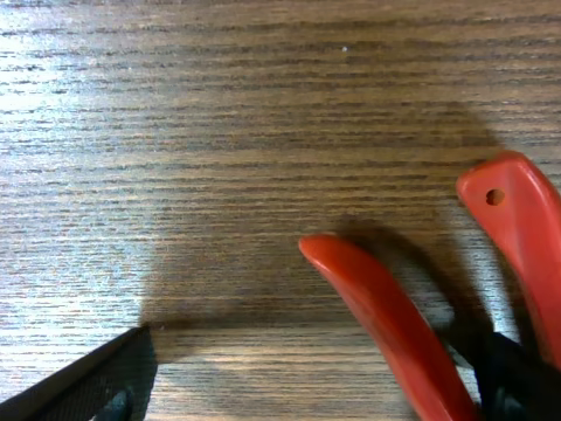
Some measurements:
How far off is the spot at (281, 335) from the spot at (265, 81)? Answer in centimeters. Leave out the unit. 6.0
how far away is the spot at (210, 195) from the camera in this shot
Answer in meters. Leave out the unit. 0.084
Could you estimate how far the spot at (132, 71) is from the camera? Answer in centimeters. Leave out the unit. 7.6
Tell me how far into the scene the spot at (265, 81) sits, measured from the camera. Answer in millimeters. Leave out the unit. 74
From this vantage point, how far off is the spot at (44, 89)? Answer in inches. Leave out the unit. 3.1
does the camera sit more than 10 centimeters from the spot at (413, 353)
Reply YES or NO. NO
